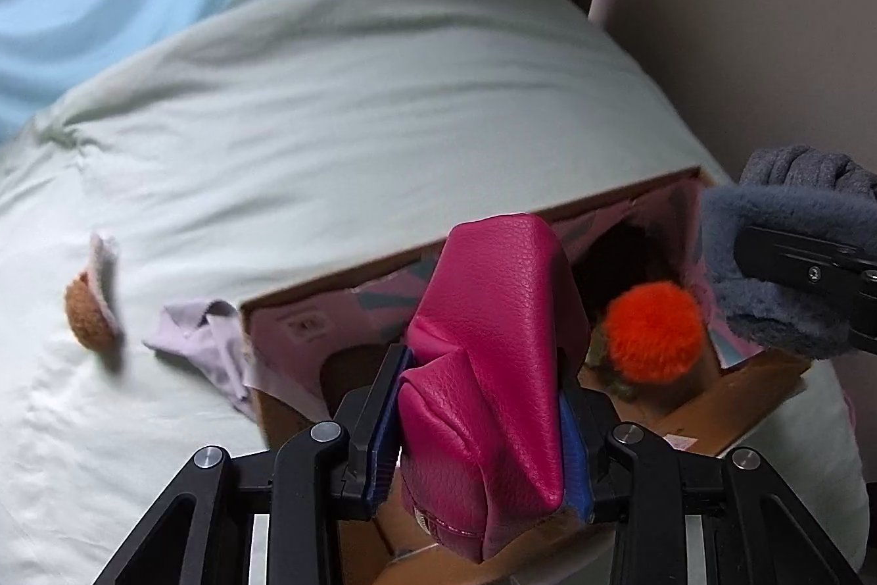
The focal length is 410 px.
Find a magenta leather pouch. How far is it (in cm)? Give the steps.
Pixel: (497, 310)
Endpoints: (404, 372), (557, 397)
Size in pixels = √((557 - 404)² + (397 - 372)²) = 155 px
Real size ≈ 3.7 cm
Distance = focal length · real size / size in pixels = 410 · 3.7 / 155 = 9.8 cm
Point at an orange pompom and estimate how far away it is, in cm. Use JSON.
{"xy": [655, 328], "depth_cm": 24.2}
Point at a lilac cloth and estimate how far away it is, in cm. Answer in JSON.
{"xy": [198, 331], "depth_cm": 25.7}
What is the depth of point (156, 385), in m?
0.243
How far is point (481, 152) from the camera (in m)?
0.372
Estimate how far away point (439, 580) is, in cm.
14.8
